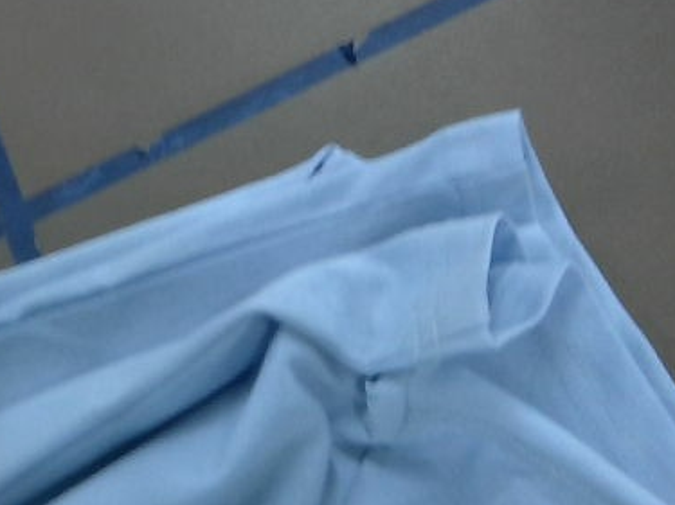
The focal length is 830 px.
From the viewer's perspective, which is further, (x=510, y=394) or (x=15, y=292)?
(x=15, y=292)

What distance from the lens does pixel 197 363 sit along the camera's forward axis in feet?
0.81

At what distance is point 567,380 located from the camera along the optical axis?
0.23 m

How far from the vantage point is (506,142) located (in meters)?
0.26

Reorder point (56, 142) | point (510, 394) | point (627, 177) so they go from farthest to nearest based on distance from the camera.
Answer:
point (56, 142)
point (627, 177)
point (510, 394)

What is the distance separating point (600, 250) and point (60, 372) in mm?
168

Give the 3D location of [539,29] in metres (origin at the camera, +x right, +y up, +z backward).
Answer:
(0.066, 0.074, -0.278)

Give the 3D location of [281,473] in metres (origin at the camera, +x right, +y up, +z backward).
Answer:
(-0.016, -0.061, -0.234)

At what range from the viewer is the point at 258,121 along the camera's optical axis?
0.28 meters

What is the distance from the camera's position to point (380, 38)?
0.28 metres

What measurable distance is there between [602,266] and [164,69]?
16.0 cm

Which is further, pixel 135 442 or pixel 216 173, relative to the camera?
pixel 216 173

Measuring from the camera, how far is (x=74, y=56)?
29.6cm

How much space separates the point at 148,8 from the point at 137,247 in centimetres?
9.6

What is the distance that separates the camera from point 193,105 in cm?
28.4

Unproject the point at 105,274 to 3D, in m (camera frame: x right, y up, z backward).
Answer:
(-0.074, -0.007, -0.262)

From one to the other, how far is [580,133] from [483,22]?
51 millimetres

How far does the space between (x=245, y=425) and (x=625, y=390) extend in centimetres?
10.4

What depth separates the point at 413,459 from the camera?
0.23 meters

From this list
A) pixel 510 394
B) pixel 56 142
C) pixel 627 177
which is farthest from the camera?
pixel 56 142

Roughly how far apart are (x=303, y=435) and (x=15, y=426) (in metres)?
0.09

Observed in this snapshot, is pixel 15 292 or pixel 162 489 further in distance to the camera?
pixel 15 292

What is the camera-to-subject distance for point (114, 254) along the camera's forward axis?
0.865ft
